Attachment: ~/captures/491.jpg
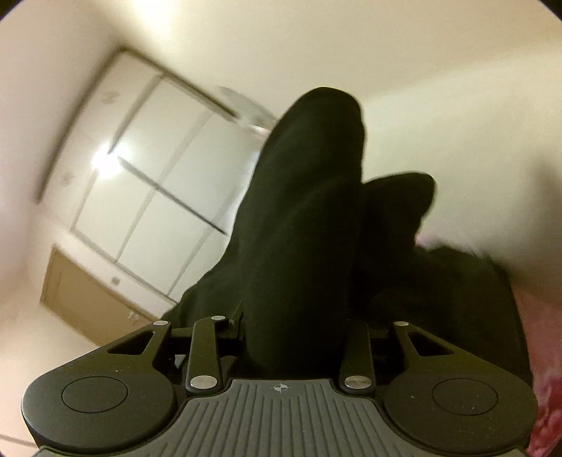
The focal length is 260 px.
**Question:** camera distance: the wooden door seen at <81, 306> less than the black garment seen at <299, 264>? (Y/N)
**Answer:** N

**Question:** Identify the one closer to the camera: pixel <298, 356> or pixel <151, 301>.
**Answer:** pixel <298, 356>

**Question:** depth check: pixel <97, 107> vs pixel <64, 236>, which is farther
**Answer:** pixel <64, 236>

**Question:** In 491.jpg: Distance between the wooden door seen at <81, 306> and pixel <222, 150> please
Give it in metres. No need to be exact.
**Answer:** 2.2 m

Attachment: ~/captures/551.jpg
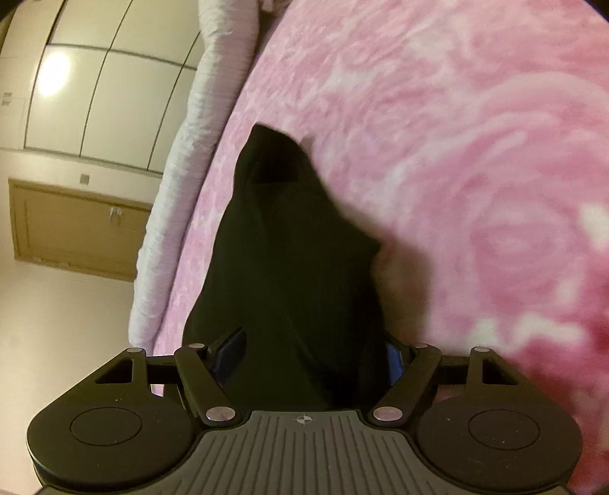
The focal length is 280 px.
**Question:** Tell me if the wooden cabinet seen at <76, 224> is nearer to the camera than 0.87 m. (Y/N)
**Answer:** N

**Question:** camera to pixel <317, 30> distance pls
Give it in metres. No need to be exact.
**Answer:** 0.3 m

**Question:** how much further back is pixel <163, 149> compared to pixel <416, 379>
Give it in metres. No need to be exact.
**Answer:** 1.8 m

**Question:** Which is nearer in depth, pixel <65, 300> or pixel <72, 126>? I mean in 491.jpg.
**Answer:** pixel <72, 126>

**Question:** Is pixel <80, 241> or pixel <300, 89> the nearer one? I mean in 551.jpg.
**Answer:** pixel <300, 89>

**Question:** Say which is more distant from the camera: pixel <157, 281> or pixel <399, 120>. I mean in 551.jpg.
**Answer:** pixel <157, 281>

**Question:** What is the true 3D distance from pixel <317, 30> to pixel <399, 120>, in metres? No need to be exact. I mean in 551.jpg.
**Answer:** 0.3 m

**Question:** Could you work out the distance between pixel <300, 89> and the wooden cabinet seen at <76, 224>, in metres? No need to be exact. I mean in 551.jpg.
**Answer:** 2.5 m

